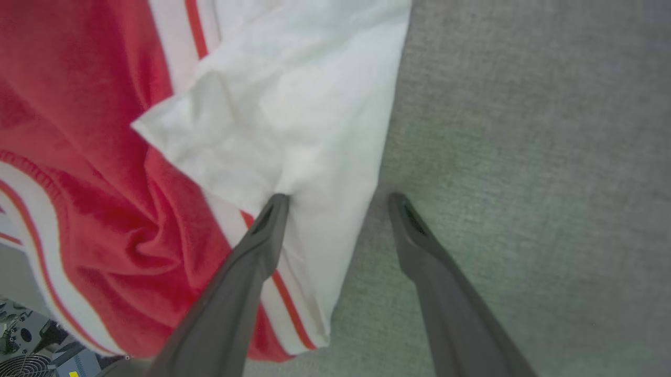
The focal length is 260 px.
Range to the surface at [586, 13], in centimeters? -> 7.0 centimeters.
